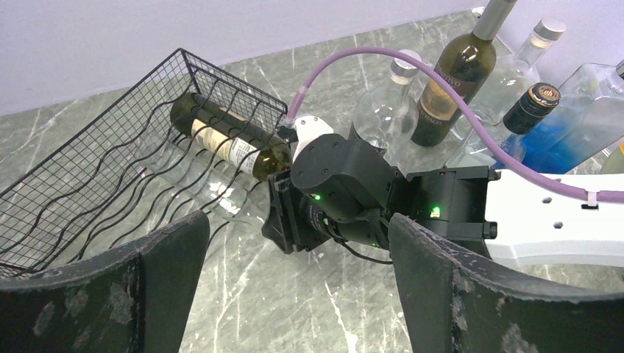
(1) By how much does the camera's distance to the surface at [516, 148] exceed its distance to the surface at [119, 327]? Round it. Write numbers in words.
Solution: Twenty-seven centimetres.
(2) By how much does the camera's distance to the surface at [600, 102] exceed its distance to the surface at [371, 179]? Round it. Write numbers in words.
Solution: Six centimetres.
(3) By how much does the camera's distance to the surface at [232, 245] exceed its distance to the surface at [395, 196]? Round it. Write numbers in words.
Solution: Twenty-three centimetres.
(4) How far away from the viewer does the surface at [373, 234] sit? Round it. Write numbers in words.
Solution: Twenty-eight centimetres.
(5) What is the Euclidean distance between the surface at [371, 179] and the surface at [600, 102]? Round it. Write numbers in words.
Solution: Twenty-five centimetres.
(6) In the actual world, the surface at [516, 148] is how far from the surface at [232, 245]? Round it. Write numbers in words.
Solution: Forty centimetres.
